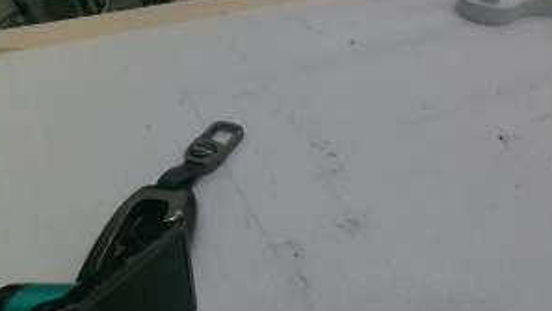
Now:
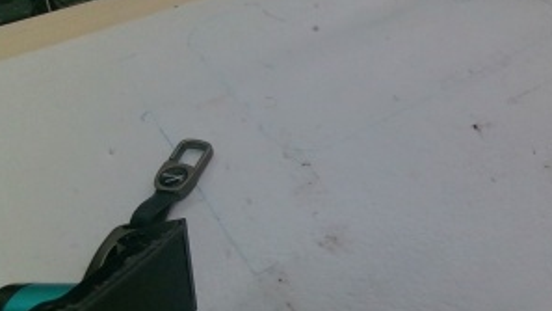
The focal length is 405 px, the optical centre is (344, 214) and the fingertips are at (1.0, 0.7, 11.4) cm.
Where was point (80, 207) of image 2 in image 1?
[110, 170]
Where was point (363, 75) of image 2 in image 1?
[394, 84]
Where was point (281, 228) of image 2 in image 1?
[302, 208]
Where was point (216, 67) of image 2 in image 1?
[255, 65]
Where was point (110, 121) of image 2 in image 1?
[149, 101]
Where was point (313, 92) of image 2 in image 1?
[345, 94]
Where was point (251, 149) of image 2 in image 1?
[281, 136]
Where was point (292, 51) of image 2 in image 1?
[328, 58]
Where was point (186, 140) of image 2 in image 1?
[219, 122]
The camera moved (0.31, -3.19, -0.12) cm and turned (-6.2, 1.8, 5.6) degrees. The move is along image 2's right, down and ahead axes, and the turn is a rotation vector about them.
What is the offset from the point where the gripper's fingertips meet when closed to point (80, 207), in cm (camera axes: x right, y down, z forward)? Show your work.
Match in image 1: (110, 170)
Lens distortion: small
With the camera's turn undone = (110, 170) rotated by (6.2, -1.8, -5.6) degrees = (84, 148)
Disparity in y = 148 − 207 = -59 px
Pixels from centre = 148 − 214 = -66 px
Depth = (focal length × move down − pixels from centre × move ahead) ÷ disparity = (405 × (-3.19) − (-66) × (-0.12)) ÷ (-59) = (-1291.95 − 7.92) ÷ (-59) = -1299.87 ÷ (-59) = 22.0 cm
Right of the camera ≈ -14.5 cm
Down from the camera ≈ -0.4 cm
From the fingertips = (right, down, depth) − fingertips = (-14.5, -0.4, 22.0) − (1.0, 0.7, 11.4) = (-15.5, -1.1, 10.6) cm
Would closing now pinch that exact spot? no
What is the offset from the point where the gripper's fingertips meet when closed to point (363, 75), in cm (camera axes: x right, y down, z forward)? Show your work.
Match in image 1: (394, 84)
Lens distortion: small
With the camera's turn undone = (394, 84) rotated by (6.2, -1.8, -5.6) degrees = (367, 30)
Disparity in y = 30 − 75 = -45 px
Pixels from centre = 30 − 214 = -184 px
Depth = (focal length × move down − pixels from centre × move ahead) ÷ disparity = (405 × (-3.19) − (-184) × (-0.12)) ÷ (-45) = (-1291.95 − 22.08) ÷ (-45) = -1314.03 ÷ (-45) = 29.2 cm
Right of the camera = (x − centre x) × depth ÷ focal length = (363 − 344) × 29.2 ÷ 405 = 1.4 cm
Down from the camera = (y − centre y) × depth ÷ focal length = (75 − 214) × 29.2 ÷ 405 = -10.0 cm
From the fingertips = (right, down, depth) − fingertips = (1.4, -10.0, 29.2) − (1.0, 0.7, 11.4) = (0.4, -10.7, 17.8) cm
Would closing now pinch that exact spot? no
